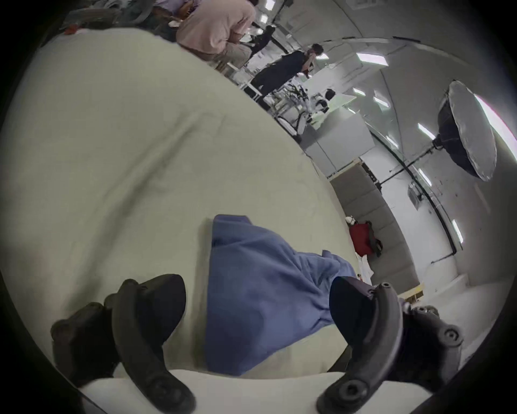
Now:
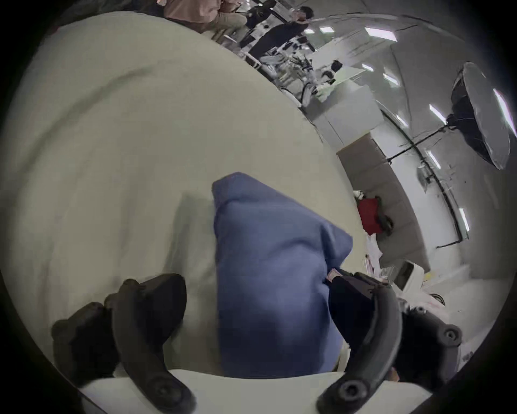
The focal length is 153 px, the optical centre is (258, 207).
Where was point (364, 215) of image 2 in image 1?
[355, 239]
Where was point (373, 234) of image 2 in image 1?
[364, 256]
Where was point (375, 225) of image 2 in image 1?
[366, 247]
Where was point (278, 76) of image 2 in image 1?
[274, 103]
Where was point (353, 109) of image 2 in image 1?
[345, 136]
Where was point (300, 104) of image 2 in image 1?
[296, 132]
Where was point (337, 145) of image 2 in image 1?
[329, 170]
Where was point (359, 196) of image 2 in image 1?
[351, 222]
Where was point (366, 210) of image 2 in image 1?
[357, 234]
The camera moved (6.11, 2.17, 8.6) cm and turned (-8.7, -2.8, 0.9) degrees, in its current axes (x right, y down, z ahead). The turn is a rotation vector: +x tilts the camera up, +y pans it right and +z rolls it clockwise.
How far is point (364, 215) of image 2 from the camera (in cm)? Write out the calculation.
Match in image 1: (355, 239)
Lens distortion: too large to triangulate
Depth ~ 75.2 cm
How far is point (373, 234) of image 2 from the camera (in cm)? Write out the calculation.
Match in image 1: (364, 256)
Lens distortion: too large to triangulate
Depth ~ 72.8 cm
